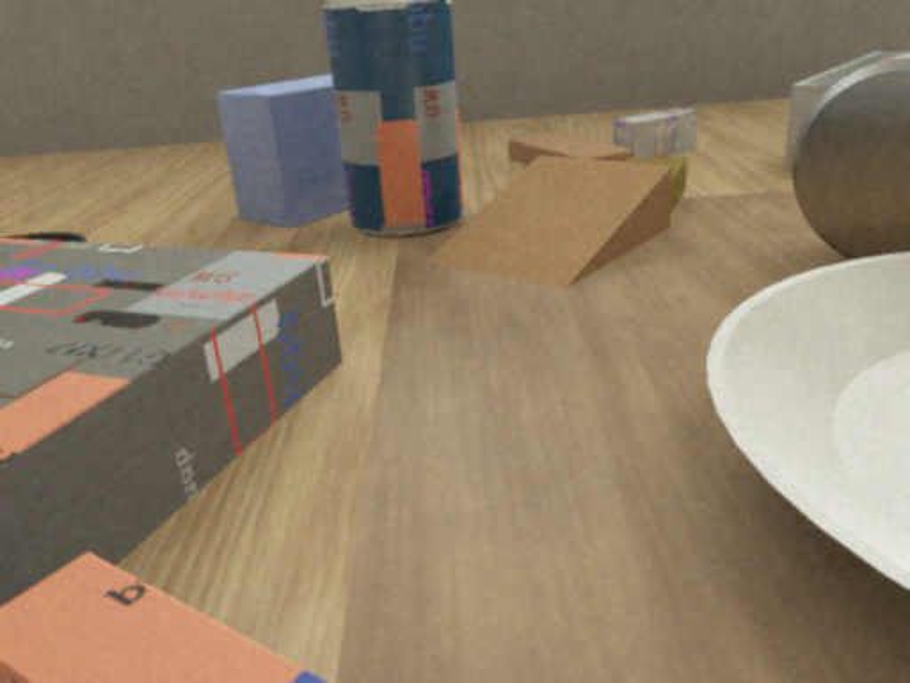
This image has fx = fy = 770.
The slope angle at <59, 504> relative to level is 90 deg.
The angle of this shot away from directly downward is 66 deg.
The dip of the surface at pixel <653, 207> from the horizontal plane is 90 deg.
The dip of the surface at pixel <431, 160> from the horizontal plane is 90 deg.
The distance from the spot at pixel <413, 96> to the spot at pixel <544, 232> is 3.8 inches.
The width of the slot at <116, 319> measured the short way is 0.4 inches.
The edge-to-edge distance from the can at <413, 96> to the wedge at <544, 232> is 0.9 inches.
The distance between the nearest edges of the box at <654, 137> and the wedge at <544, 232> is 5.3 inches.
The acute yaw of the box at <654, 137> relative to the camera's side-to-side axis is 31 deg.
